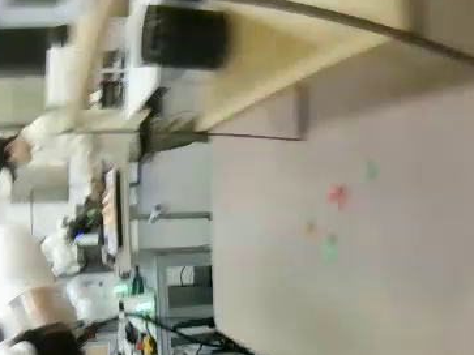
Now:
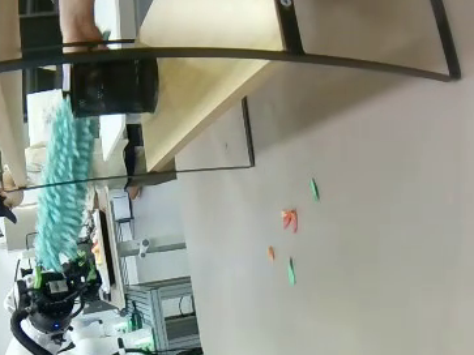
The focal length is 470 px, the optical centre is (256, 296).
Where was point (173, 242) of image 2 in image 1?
[184, 210]
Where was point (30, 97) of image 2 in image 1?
[53, 53]
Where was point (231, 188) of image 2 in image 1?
[274, 160]
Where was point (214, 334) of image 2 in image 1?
[234, 308]
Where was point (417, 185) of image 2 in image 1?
out of view
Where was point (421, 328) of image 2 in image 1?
[468, 315]
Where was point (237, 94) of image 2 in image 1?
[333, 64]
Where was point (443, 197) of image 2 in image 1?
out of view
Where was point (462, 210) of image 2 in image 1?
out of view
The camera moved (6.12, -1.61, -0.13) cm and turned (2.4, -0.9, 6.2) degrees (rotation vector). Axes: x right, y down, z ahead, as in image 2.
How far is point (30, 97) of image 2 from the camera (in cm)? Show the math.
Same point in image 1: (53, 53)
Lens distortion: too large to triangulate
Depth ≈ 426.4 cm
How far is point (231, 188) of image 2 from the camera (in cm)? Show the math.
Same point in image 1: (274, 160)
Lens distortion: small
With the camera's turn undone = (274, 160) rotated by (-2.4, 0.9, -6.2) degrees = (268, 179)
Shift in x = 268 - 231 = 37 px
Pixels from centre = 268 - 256 = 12 px
Depth = (focal length × move right - pixels from centre × move ahead) / shift = (470 × 6.12 - 12 × (-0.13)) / 37 = (2876.4 - (-1.56)) / 37 = 2877.96 / 37 = 77.8 cm
